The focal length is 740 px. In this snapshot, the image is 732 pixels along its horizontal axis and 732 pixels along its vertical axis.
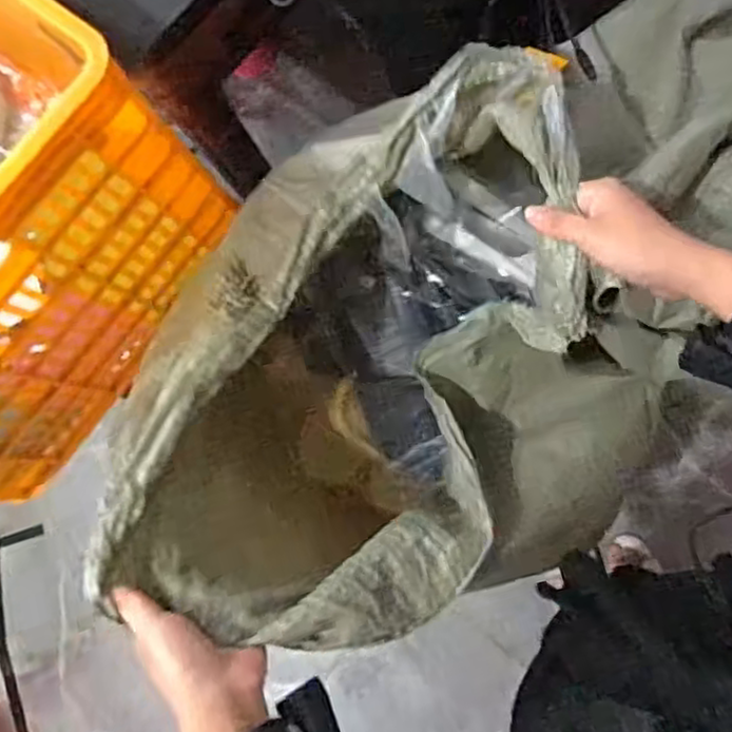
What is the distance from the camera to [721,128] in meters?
0.543

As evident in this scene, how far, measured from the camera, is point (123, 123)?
66.6 centimetres

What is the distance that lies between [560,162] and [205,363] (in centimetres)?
31.4

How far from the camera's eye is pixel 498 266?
2.500 feet

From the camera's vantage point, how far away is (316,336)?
82.2 cm

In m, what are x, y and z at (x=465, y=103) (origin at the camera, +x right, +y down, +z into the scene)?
(0.095, -0.247, 0.661)

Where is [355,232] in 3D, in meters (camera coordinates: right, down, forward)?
(-0.006, -0.146, 0.786)

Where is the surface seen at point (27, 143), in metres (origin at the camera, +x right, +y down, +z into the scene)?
(-0.260, -0.179, 0.615)

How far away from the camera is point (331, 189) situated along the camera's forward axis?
67.1 centimetres

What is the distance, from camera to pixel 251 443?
0.881 m

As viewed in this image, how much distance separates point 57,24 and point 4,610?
1.099 meters

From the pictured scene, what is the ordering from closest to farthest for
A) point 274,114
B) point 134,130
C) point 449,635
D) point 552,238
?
1. point 552,238
2. point 134,130
3. point 449,635
4. point 274,114

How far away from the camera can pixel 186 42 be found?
79.2cm

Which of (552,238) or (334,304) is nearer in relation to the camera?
(552,238)

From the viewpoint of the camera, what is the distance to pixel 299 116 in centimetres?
152.4

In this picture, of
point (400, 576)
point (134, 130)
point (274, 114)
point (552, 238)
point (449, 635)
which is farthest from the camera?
point (274, 114)

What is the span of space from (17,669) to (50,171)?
3.366 feet

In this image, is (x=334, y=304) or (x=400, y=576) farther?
(x=334, y=304)

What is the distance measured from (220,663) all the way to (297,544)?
35.0 cm

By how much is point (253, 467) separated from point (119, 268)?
0.856 ft

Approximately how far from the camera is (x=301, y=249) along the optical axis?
665 mm

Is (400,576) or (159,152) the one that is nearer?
(400,576)

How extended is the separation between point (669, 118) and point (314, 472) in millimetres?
557
